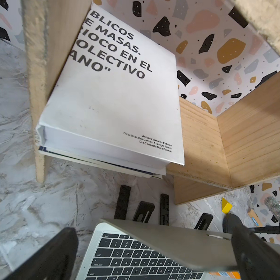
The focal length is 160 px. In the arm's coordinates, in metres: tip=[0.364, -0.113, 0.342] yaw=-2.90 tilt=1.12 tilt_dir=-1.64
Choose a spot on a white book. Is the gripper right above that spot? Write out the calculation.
White book: pixel (113, 97)
Spot straight below the gripper: (71, 247)
Error right in the picture ≈ -0.031 m, after correcting for the viewing angle (in raw pixels, the point is right of the landing spot)
Error up in the picture ≈ 0.132 m
Picture right, in the arm's axes = (cos(yaw), sin(yaw)) = (cos(-2.90), sin(-2.90)) = (-0.971, -0.239)
Picture up, in the arm's axes = (-sin(yaw), cos(yaw)) = (0.239, -0.971)
Move = error right × picture right + error up × picture up = -0.031 × (-0.971, -0.239) + 0.132 × (0.239, -0.971) = (0.062, -0.121) m
New position = tip + move = (0.364, -0.113) + (0.062, -0.121) = (0.426, -0.234) m
Distance to move = √(0.062² + (-0.121)²) = 0.136 m
Lined up (within 0.02 m)? 0.136 ≥ 0.02, so no
